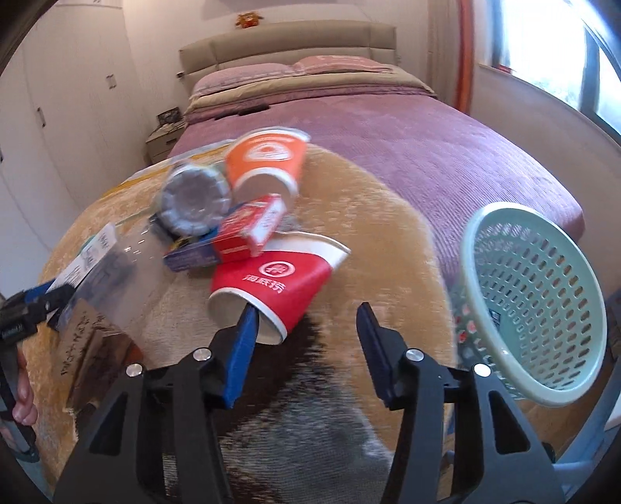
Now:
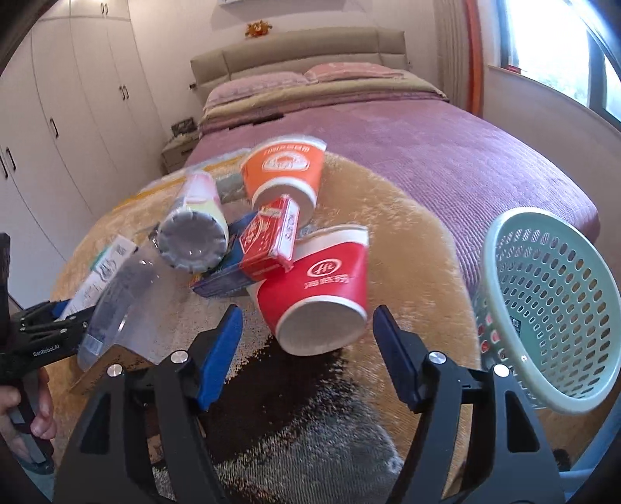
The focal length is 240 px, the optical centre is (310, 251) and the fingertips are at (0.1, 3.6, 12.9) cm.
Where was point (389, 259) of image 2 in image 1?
[367, 247]
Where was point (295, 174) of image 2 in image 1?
[277, 164]
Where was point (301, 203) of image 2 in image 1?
[282, 192]
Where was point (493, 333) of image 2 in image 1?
[470, 323]
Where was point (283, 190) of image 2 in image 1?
[266, 181]
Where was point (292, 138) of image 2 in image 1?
[277, 129]
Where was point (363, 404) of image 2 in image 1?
[340, 387]
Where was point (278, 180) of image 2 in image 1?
[260, 170]
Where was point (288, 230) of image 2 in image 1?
[267, 220]
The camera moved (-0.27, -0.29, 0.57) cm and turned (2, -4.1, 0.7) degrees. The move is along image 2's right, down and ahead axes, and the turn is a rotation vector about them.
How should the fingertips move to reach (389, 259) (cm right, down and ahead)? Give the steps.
Same point in image 1: (367, 247)
Lens distortion: small
Corrected for the turn = (367, 247) rotated by (-2, 4.1, -0.7) degrees = (385, 255)
Parallax in x = 385 - 389 = -4 px, too small to triangulate
Estimated depth ≈ 17.4 cm
Right of the camera ≈ 6.0 cm
Down from the camera ≈ 0.5 cm
Offset = (right, down, depth) - fingertips = (6.0, 0.5, 17.4) - (0.1, 3.6, 12.9) = (5.9, -3.1, 4.5) cm
Is that point where the fingertips would close? no
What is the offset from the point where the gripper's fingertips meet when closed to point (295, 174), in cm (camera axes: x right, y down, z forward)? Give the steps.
Same point in image 1: (277, 164)
Lens distortion: small
Corrected for the turn = (277, 164) rotated by (-2, 4.1, -0.7) degrees = (294, 174)
Parallax in x = 294 - 295 = -1 px, too small to triangulate
Estimated depth ≈ 19.0 cm
Right of the camera ≈ -1.2 cm
Down from the camera ≈ -6.4 cm
Offset = (right, down, depth) - fingertips = (-1.2, -6.4, 19.0) - (0.1, 3.6, 12.9) = (-1.3, -10.0, 6.1) cm
Is that point where the fingertips would close? no
